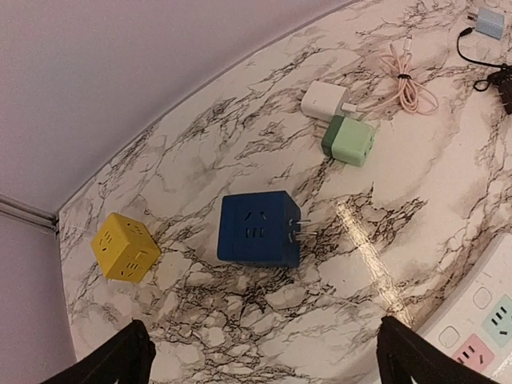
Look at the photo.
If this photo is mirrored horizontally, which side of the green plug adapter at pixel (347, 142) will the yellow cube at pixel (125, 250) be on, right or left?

Right

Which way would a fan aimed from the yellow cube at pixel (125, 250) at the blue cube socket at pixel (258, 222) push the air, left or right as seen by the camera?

Right

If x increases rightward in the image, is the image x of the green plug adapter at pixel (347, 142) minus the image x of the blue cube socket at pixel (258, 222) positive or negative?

Positive

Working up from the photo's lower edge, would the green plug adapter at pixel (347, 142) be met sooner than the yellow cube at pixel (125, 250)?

No

